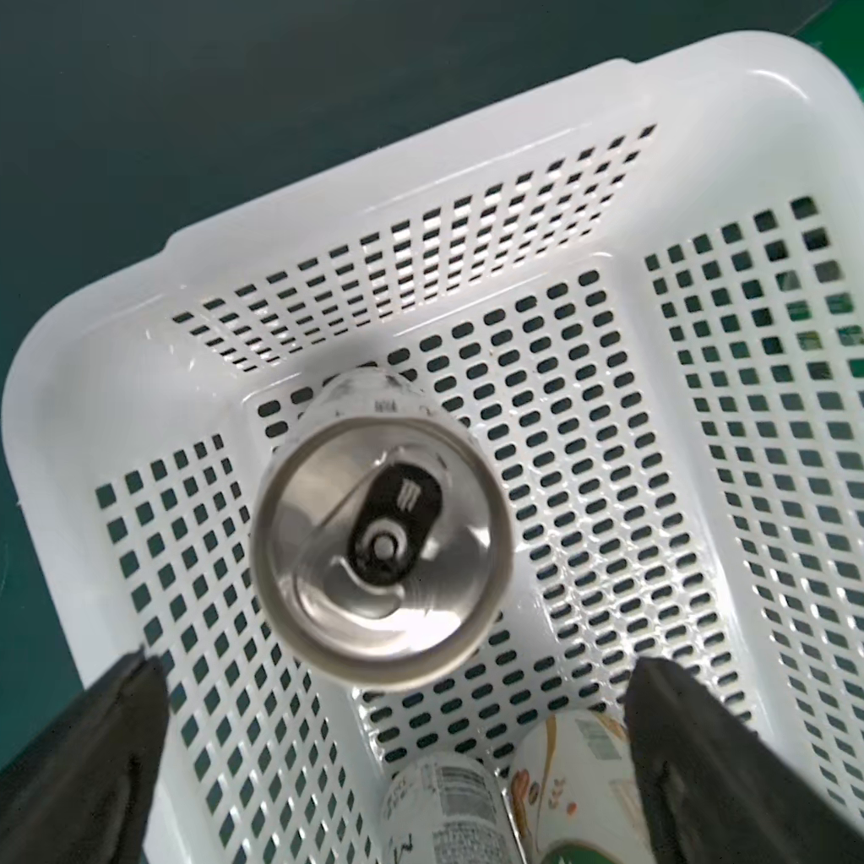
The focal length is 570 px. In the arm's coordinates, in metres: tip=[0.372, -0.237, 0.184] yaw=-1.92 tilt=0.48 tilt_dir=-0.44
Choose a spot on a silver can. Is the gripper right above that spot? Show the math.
Silver can: at (381, 545)
Going straight down, the gripper lands at: (394, 632)
Error right in the image ≈ -0.003 m
Error up in the image ≈ 0.017 m
Image right, in the arm's axes = (cos(yaw), sin(yaw)) = (cos(-1.92), sin(-1.92)) = (-0.342, -0.940)
Image up, in the arm's axes = (-sin(yaw), cos(yaw)) = (0.940, -0.342)
Move = error right × image right + error up × image up = -0.003 × (-0.342, -0.940) + 0.017 × (0.940, -0.342) = (0.017, -0.003) m
New position = tip + move = (0.372, -0.237) + (0.017, -0.003) = (0.389, -0.240) m
Length of the move = √(0.017² + (-0.003)²) = 0.017 m
Lined up (within 0.02 m)? 0.017 < 0.02, so yes
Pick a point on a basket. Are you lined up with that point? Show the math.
Basket: at (628, 263)
Going straight down, the gripper lands at: (394, 632)
Error right in the image ≈ 0.110 m
Error up in the image ≈ 0.096 m
Image right, in the arm's axes = (cos(yaw), sin(yaw)) = (cos(-1.92), sin(-1.92)) = (-0.342, -0.940)
Image up, in the arm's axes = (-sin(yaw), cos(yaw)) = (0.940, -0.342)
Move = error right × image right + error up × image up = 0.110 × (-0.342, -0.940) + 0.096 × (0.940, -0.342) = (0.053, -0.136) m
New position = tip + move = (0.372, -0.237) + (0.053, -0.136) = (0.425, -0.373) m
Length of the move = √(0.053² + (-0.136)²) = 0.146 m
Lined up (within 0.02 m)? 0.146 ≥ 0.02, so no
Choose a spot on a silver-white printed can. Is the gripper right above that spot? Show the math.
Silver-white printed can: at (448, 834)
Going straight down, the gripper lands at: (394, 632)
Error right in the image ≈ 0.024 m
Error up in the image ≈ -0.113 m
Image right, in the arm's axes = (cos(yaw), sin(yaw)) = (cos(-1.92), sin(-1.92)) = (-0.342, -0.940)
Image up, in the arm's axes = (-sin(yaw), cos(yaw)) = (0.940, -0.342)
Move = error right × image right + error up × image up = 0.024 × (-0.342, -0.940) + (-0.113) × (0.940, -0.342) = (-0.114, 0.016) m
New position = tip + move = (0.372, -0.237) + (-0.114, 0.016) = (0.258, -0.221) m
Length of the move = √((-0.114)² + 0.016²) = 0.115 m
Lined up (within 0.02 m)? 0.115 ≥ 0.02, so no
